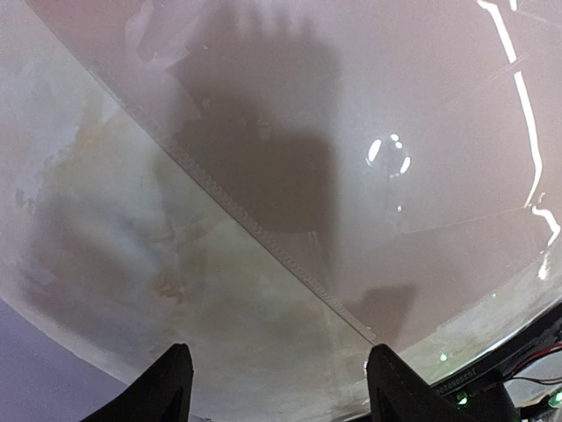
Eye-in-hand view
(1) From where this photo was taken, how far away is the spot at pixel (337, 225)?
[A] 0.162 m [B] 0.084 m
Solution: B
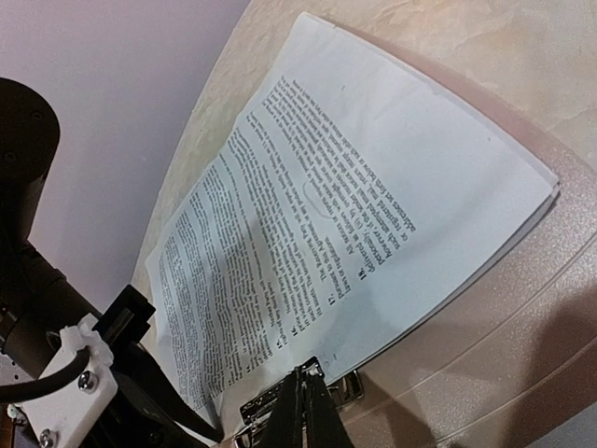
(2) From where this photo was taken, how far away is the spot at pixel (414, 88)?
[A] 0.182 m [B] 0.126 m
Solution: B
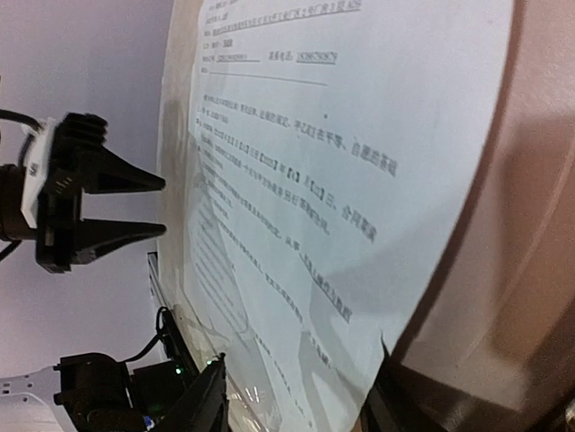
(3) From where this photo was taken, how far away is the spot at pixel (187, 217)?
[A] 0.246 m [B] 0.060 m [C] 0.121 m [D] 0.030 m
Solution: A
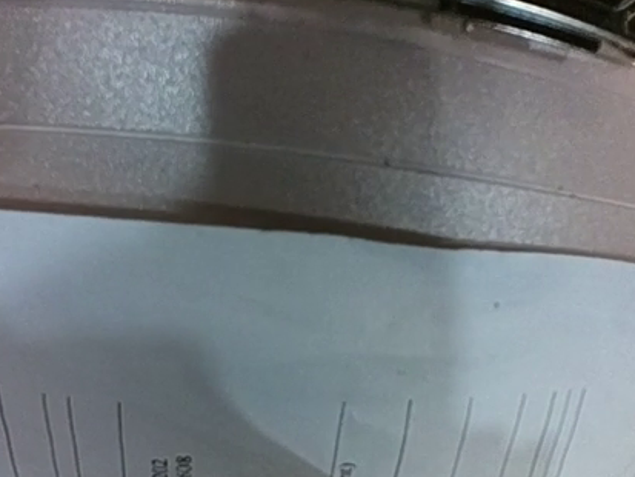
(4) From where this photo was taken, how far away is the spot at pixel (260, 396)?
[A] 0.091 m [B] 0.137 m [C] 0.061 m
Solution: A
